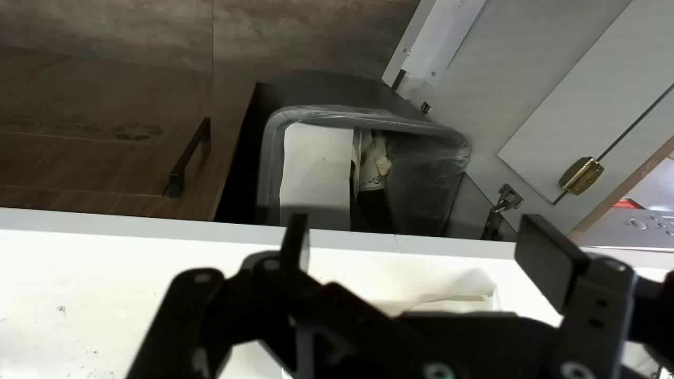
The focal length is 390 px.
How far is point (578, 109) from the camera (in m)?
0.577
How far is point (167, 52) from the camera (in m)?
1.122
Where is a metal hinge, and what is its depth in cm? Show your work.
Pixel: (581, 175)
Opposite edges: (571, 166), (590, 185)
Span in the image = √((590 - 571)² + (185 - 166)²) = 27 px
Actual span ≈ 3.7 cm
Distance = focal length · actual span / span in the image = 390 · 3.7 / 27 = 53.4 cm
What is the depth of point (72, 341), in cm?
45.7
